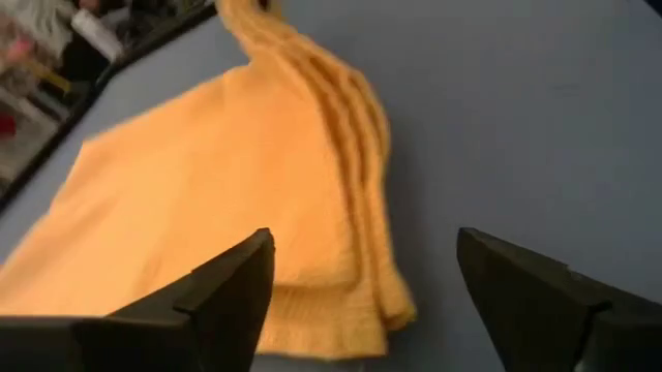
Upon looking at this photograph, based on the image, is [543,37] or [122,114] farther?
[122,114]

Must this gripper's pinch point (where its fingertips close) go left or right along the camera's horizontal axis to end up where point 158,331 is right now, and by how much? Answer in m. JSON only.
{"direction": "left", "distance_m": 0.036}

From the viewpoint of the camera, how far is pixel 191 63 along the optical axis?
425mm

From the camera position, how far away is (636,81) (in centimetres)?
12.8

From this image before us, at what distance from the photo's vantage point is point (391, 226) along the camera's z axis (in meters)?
0.142

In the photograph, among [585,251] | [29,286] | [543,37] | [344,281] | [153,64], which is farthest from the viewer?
[153,64]

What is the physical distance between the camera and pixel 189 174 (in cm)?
23.9

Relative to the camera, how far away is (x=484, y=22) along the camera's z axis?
195 millimetres

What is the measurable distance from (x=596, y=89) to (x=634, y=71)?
0.014m

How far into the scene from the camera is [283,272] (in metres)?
0.143

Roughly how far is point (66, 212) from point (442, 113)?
33.0 cm

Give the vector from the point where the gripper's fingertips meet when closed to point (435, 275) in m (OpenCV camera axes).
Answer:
(0.027, 0.012, 0.012)

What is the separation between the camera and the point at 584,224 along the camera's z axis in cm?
10.8

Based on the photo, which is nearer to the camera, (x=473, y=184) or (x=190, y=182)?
(x=473, y=184)

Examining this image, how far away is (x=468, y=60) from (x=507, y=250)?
0.133 meters

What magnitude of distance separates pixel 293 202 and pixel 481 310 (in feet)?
0.334

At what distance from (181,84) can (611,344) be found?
0.439 meters

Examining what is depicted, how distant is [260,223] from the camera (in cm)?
17.4

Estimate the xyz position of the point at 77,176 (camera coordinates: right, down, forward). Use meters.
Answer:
(-0.253, -0.014, 0.327)

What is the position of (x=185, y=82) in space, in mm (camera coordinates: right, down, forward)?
(-176, -128, 396)

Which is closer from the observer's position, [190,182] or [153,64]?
[190,182]

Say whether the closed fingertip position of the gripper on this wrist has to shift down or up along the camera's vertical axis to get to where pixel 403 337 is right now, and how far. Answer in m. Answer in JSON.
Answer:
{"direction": "down", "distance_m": 0.031}

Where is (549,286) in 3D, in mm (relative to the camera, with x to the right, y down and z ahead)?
(44, 20, 67)

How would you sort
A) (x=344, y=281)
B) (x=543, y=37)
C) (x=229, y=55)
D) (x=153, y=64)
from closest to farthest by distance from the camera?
(x=344, y=281) → (x=543, y=37) → (x=229, y=55) → (x=153, y=64)

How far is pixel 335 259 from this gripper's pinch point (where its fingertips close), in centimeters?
2.8

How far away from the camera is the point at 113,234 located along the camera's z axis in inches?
9.64

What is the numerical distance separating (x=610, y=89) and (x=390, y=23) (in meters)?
0.158
